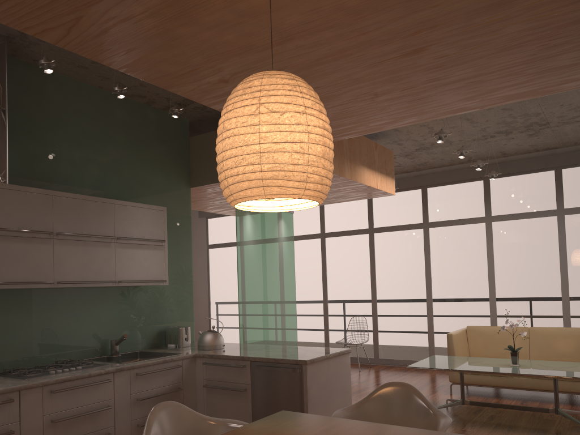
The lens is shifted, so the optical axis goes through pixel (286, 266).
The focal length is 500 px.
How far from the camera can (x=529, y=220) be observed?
768 cm

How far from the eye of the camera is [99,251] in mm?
4160

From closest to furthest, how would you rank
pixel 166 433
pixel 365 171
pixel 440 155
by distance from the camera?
pixel 166 433 < pixel 365 171 < pixel 440 155

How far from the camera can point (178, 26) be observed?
8.18ft

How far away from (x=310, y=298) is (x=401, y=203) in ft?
8.41

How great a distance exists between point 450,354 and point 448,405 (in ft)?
3.60

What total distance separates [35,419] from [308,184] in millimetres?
2756

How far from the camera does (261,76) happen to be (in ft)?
5.38

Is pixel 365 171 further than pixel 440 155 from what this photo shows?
No

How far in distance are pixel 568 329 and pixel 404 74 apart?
15.3 ft

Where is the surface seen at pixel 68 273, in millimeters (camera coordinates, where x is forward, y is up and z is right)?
(3918, -57, -1705)

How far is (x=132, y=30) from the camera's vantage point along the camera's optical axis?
8.26ft

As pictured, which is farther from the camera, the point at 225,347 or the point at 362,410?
the point at 225,347

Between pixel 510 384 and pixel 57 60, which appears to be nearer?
pixel 57 60

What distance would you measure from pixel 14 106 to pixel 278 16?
8.74 feet

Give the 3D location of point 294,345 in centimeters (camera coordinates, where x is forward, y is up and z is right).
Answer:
(725, -115, 11)

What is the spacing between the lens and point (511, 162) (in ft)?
25.6

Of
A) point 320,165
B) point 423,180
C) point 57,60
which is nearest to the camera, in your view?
point 320,165

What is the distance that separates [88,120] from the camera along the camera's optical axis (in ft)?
15.0

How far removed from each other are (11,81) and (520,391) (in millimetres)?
6640

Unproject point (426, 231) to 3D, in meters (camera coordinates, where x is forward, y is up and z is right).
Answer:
(8.58, 0.59, 2.40)

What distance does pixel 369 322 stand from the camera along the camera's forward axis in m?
9.16

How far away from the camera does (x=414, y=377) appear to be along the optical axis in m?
7.75
